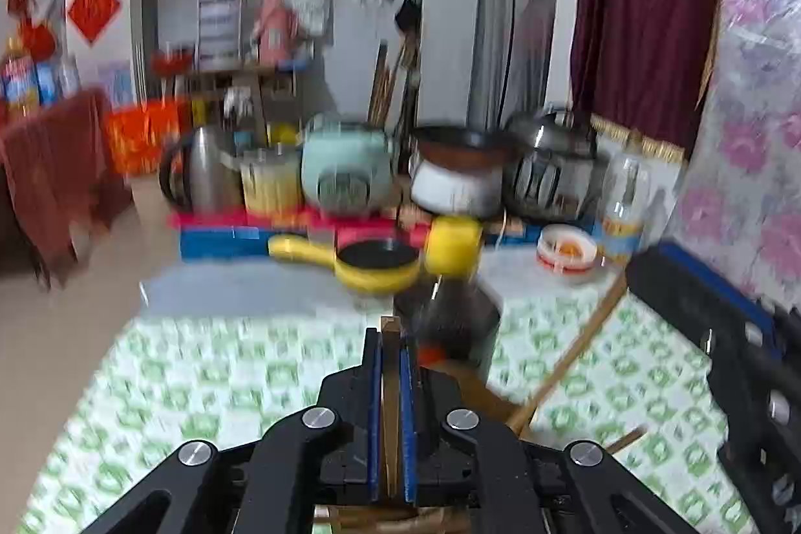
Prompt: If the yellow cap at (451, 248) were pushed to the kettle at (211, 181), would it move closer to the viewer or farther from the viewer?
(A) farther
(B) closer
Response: (A)

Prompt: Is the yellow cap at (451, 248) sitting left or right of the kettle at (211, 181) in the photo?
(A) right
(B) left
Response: (A)

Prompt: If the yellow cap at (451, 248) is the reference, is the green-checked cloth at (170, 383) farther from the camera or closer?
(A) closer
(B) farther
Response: (B)

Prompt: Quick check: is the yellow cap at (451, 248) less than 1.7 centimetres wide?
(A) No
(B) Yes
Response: (A)

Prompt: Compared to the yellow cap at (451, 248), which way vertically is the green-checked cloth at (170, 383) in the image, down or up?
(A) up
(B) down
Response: (B)

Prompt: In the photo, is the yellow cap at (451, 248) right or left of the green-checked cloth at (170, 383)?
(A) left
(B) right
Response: (B)

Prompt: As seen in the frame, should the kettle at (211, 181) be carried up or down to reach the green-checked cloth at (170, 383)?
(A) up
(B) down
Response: (B)

